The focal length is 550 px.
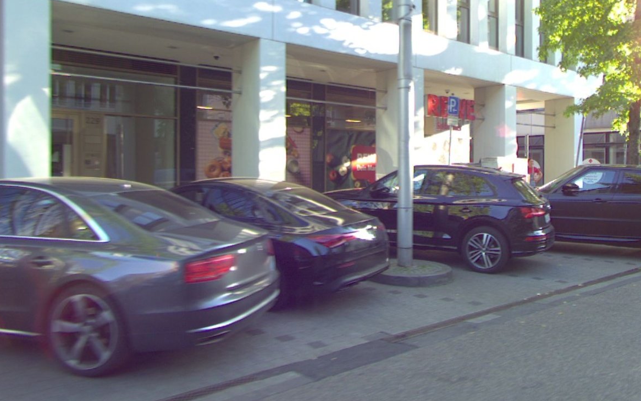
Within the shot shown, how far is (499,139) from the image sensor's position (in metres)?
15.1

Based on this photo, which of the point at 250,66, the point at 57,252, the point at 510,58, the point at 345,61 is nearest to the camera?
the point at 57,252

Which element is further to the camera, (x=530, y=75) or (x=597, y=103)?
(x=530, y=75)

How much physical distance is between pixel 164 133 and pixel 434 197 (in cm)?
714

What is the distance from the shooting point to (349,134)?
1625cm

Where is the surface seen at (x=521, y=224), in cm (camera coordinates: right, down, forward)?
(315, 36, 847)

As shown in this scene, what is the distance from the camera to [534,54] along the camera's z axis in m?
15.7

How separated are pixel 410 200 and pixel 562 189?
4181 millimetres

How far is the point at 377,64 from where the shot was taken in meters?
12.6

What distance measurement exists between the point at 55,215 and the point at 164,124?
8821 millimetres

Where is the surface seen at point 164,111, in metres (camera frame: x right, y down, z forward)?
(-3.73, -2.05, 13.11)

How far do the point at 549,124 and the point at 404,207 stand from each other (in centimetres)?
1200

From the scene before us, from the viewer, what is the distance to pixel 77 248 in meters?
4.46

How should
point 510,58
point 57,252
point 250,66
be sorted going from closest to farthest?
point 57,252, point 250,66, point 510,58

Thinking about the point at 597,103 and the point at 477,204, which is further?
the point at 597,103

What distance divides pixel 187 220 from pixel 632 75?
34.3 ft

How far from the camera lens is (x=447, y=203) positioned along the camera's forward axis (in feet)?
29.6

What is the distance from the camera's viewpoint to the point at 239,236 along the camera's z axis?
15.5 ft

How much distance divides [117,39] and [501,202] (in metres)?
7.85

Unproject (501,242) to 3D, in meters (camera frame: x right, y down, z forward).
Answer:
(2.86, 0.63, 8.58)

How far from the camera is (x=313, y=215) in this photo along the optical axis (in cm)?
632

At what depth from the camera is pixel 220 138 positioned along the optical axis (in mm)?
13589

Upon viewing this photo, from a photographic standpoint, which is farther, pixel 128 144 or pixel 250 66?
pixel 128 144
